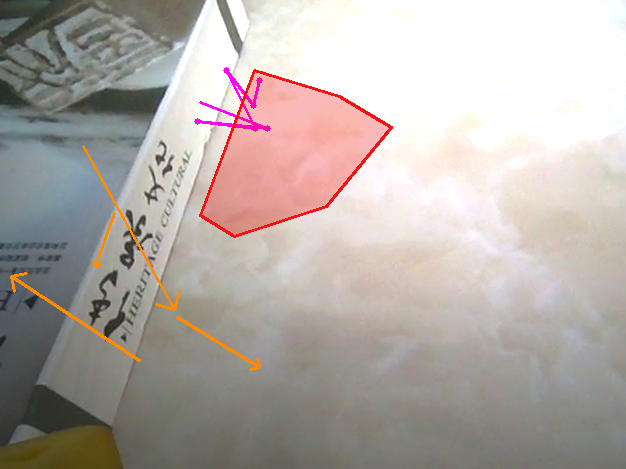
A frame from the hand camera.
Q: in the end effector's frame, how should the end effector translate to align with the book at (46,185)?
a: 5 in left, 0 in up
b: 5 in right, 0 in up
a
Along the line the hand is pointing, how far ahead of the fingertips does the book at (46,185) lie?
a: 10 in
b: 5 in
b
